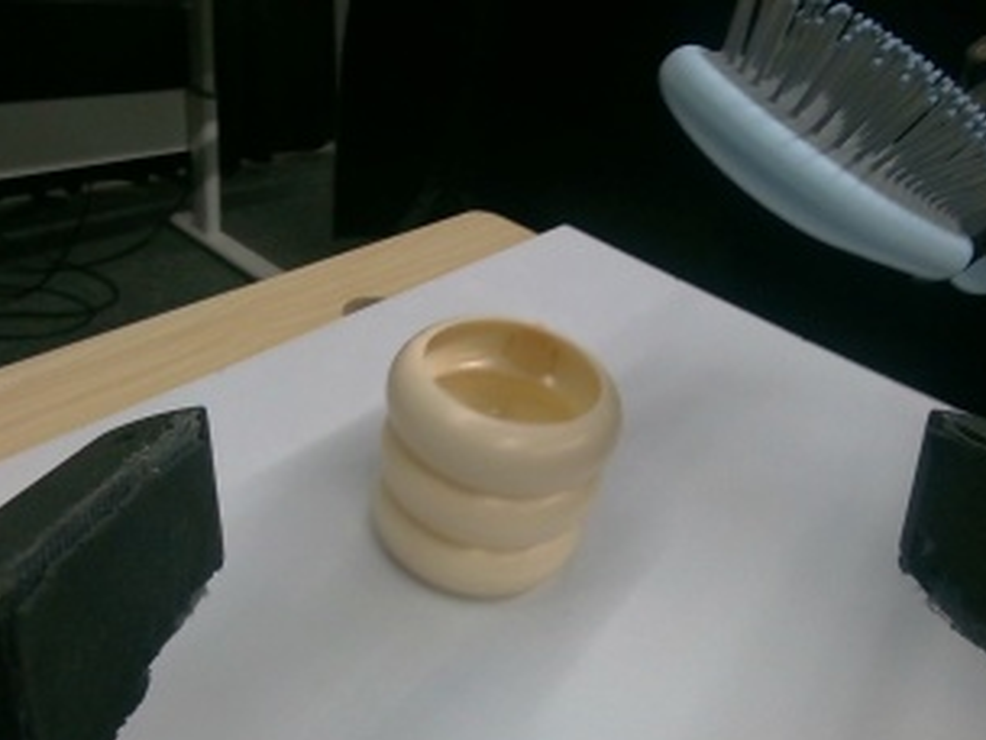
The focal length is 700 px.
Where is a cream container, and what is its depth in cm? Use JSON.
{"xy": [535, 454], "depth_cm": 27.0}
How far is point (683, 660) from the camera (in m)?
0.318
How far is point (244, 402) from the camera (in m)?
0.395
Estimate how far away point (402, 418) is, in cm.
28.1
